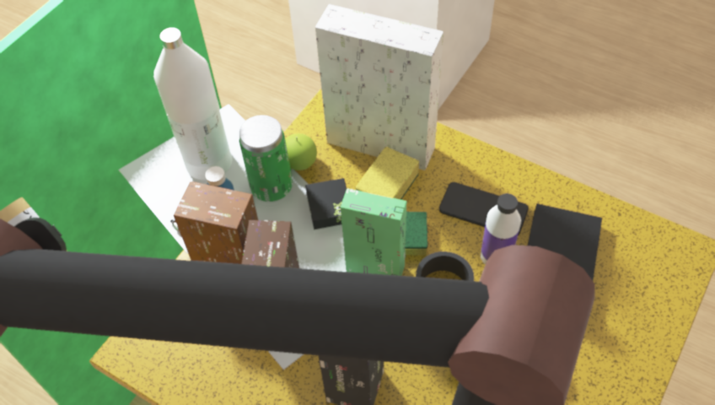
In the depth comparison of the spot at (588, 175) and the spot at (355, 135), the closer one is the spot at (355, 135).
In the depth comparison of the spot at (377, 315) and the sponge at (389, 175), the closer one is the spot at (377, 315).
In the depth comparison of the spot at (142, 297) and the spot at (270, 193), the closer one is the spot at (142, 297).
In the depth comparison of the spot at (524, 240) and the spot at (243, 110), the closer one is the spot at (524, 240).
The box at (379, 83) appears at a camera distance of 1.28 m.
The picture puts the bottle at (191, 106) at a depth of 1.27 m.
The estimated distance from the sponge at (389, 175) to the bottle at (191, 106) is 0.36 m.
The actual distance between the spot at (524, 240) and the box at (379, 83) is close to 0.36 m.
